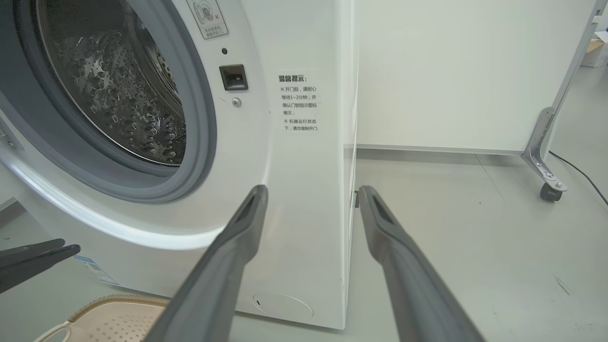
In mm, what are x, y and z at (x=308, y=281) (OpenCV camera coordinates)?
(9, 153, 317)

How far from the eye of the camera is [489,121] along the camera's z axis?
0.682 m

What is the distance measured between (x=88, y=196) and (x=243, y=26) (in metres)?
0.367

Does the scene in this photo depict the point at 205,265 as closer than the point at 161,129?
Yes

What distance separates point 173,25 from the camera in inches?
6.82

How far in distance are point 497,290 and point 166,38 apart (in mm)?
660

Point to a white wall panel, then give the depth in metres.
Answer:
(451, 71), 0.627 metres

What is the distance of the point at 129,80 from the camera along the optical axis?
50.8cm

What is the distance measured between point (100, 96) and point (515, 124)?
40.81 inches

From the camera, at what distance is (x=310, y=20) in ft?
0.463

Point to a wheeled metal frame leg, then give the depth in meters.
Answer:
(546, 176), 0.625 meters

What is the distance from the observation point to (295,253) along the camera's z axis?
0.934 feet

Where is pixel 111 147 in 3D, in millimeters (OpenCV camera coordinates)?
(-301, -35, 359)

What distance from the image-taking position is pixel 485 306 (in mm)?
426

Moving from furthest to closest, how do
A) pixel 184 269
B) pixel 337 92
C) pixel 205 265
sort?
pixel 184 269 → pixel 337 92 → pixel 205 265

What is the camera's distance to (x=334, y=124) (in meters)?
0.177

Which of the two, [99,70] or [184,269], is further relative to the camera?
[99,70]

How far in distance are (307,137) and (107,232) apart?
0.372m

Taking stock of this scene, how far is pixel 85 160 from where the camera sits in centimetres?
32.2
